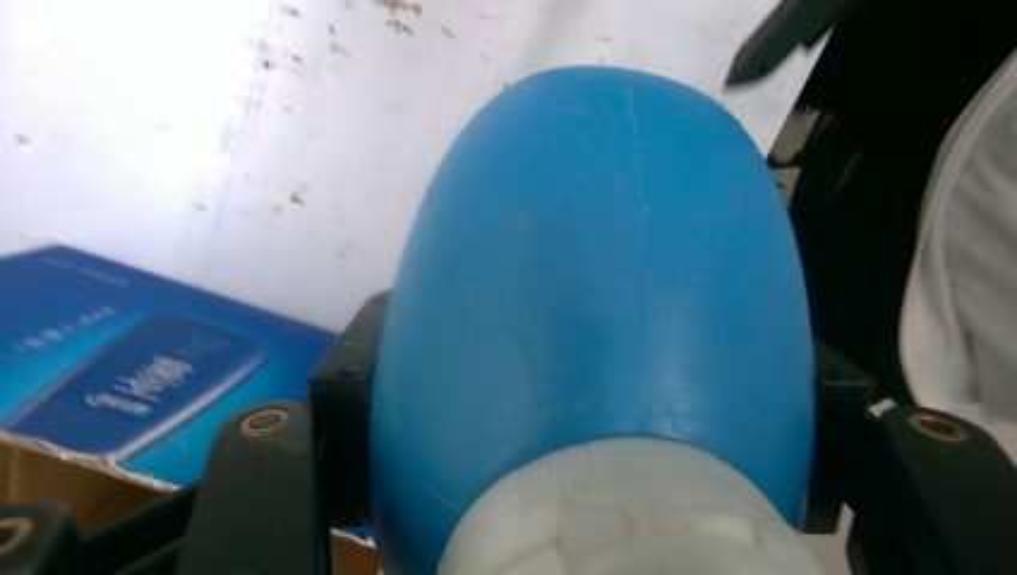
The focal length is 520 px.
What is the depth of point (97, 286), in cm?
28.5
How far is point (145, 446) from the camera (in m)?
0.194
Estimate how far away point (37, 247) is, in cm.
31.8
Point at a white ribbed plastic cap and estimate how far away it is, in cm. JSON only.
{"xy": [622, 506], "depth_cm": 5.0}
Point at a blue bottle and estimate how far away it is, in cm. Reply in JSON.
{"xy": [598, 317], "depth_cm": 6.6}
